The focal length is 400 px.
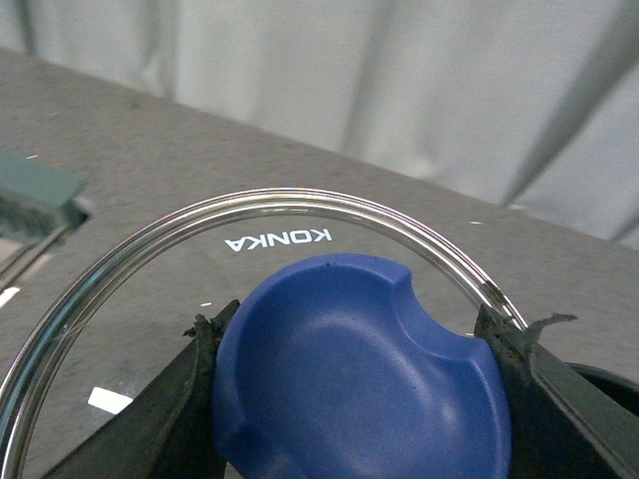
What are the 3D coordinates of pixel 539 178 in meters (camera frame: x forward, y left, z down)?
(0.402, -0.224, -0.069)

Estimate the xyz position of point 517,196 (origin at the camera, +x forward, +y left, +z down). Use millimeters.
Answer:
(433, -217, -54)

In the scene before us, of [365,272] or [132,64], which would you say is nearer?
[365,272]

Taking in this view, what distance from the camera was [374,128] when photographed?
0.431 metres

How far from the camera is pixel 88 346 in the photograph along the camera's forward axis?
259 mm

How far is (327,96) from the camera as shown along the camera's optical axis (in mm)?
407

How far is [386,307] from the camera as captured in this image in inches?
3.65

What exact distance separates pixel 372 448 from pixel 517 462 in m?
0.032

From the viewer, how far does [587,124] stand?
13.54 inches

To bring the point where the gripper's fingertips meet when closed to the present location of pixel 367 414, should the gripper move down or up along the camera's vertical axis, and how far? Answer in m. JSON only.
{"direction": "down", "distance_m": 0.018}

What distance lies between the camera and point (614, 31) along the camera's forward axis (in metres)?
0.309

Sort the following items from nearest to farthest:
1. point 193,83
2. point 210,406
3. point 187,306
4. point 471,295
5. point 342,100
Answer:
point 210,406, point 471,295, point 187,306, point 342,100, point 193,83

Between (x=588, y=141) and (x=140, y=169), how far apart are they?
0.415 meters

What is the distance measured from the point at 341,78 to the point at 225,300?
0.245 m

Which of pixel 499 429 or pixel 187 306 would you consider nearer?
pixel 499 429

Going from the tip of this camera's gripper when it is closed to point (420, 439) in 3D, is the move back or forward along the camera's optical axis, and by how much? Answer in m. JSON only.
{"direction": "back", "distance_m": 0.020}

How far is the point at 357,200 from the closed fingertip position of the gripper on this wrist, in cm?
6.7

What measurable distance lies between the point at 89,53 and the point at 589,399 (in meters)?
0.552

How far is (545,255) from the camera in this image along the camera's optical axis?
403 millimetres

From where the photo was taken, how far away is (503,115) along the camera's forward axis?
36.9cm

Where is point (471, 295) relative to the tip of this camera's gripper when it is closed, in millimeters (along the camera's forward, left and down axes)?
(45, -46, 0)

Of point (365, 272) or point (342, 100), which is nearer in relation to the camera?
point (365, 272)

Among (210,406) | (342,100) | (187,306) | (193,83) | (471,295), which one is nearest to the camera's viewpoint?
(210,406)

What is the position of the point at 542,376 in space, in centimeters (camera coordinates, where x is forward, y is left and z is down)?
(7.5, -4.2, 2.5)

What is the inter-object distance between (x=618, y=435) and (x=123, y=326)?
10.98 inches

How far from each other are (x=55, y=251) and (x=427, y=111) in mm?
355

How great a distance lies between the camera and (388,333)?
92 mm
